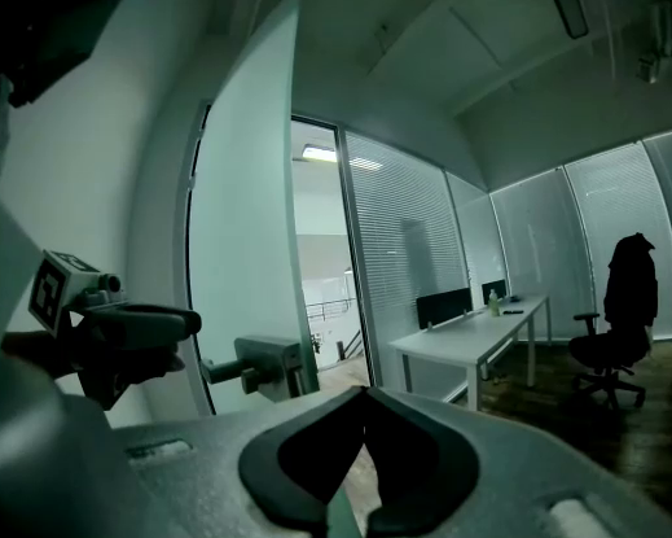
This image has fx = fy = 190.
Question: Which one is more in the foreground, the point at (457, 134) or the point at (352, 263)?
Answer: the point at (352, 263)

Question: what depth is the point at (363, 163) at
In meters, please.
Answer: 1.32 m

Question: ok so the point at (196, 350) and the point at (473, 143), which one is further away from the camera in this shot
Answer: the point at (473, 143)

Question: Estimate the real-world distance between the point at (389, 245) and the point at (317, 288). In meters, please.
Answer: 1.93 m

Question: Find the distance between the point at (317, 288) and the camera. In meters, please.
Answer: 3.03 m

Question: Find the depth of the point at (389, 245). In meters, please.
Answer: 1.28 m

Question: what's the real distance the point at (363, 163) to the point at (457, 134)
In meters, please.
Answer: 2.11 m

